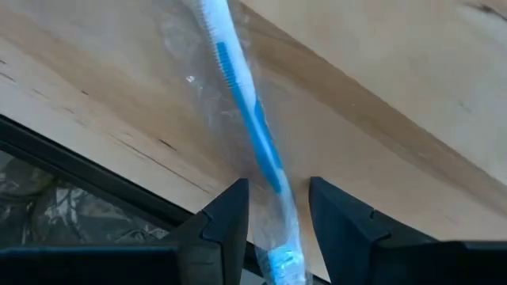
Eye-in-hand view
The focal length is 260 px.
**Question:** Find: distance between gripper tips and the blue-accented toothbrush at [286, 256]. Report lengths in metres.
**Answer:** The blue-accented toothbrush at [286, 256] sits 0.031 metres from the gripper's fingertips.

